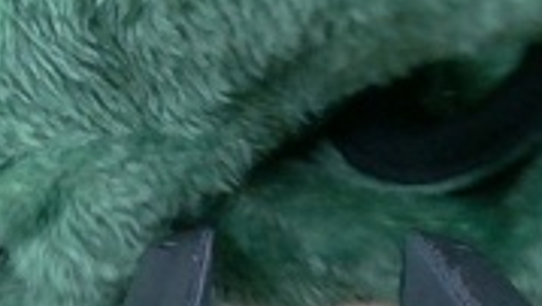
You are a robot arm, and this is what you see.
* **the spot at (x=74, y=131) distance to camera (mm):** 108
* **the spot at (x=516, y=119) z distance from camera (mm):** 100
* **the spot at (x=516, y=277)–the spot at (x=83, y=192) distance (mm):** 63
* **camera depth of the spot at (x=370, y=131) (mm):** 105
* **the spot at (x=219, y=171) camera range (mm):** 94
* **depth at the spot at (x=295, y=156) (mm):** 110
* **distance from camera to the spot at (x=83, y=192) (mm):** 94
